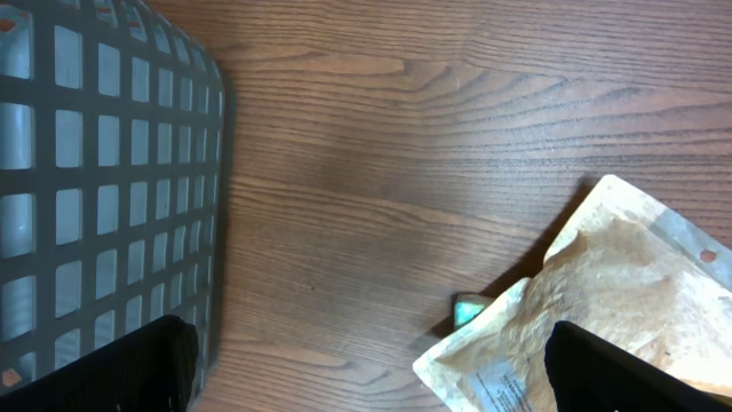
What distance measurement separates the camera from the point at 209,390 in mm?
396

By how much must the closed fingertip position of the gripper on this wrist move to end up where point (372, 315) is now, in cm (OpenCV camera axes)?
(0.6, 6.9, 25.6)

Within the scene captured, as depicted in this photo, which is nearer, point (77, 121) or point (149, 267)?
point (77, 121)

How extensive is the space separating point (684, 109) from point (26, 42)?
0.405m

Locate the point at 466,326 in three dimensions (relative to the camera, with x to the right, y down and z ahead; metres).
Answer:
(0.081, 0.098, 0.303)

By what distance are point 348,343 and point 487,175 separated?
0.672ft

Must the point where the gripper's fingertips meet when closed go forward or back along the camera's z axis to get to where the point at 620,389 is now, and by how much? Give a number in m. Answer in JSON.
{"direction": "back", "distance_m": 0.026}

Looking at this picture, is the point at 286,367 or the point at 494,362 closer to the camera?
the point at 494,362

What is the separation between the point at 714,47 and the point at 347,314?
14.41 inches

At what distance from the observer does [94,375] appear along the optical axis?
0.065 meters

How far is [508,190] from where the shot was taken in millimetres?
316

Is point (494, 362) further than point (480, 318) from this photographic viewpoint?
No

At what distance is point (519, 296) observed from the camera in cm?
28.9

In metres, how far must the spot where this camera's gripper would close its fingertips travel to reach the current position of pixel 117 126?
0.182

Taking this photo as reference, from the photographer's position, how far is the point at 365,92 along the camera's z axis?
32.7cm

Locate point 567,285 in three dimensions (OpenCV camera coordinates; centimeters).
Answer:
(14.0, 5.5, 25.8)

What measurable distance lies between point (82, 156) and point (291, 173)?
184 mm

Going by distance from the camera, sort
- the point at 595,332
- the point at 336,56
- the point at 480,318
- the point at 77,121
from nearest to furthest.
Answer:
1. the point at 77,121
2. the point at 595,332
3. the point at 480,318
4. the point at 336,56

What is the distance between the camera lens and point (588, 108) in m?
0.297

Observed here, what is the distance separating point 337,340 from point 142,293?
0.186 m

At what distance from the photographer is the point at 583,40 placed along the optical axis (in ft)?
0.957

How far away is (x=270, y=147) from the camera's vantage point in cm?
34.9

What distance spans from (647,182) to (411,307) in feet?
0.728

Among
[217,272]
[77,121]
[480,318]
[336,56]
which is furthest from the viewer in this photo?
[217,272]

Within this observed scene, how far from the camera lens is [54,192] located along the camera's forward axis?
16.5 centimetres

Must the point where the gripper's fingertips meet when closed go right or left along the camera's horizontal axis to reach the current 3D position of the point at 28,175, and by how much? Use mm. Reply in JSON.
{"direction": "left", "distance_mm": 140}

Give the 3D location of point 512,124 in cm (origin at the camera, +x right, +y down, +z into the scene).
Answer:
(12.1, -6.9, 30.8)
